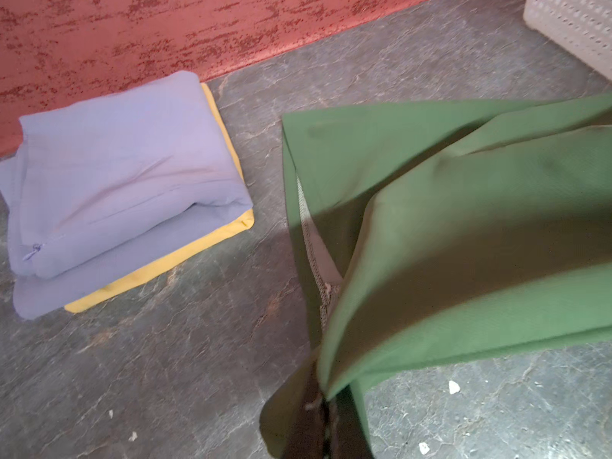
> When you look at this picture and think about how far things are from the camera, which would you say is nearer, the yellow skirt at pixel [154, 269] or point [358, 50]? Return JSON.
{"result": "yellow skirt at pixel [154, 269]"}
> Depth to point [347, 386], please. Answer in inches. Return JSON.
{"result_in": 3.1}
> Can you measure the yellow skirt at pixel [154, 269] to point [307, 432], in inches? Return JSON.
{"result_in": 10.2}
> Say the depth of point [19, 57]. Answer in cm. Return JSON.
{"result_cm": 34.4}
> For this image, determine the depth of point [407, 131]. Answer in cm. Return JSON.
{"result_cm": 29.3}
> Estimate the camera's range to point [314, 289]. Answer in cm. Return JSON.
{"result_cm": 25.1}
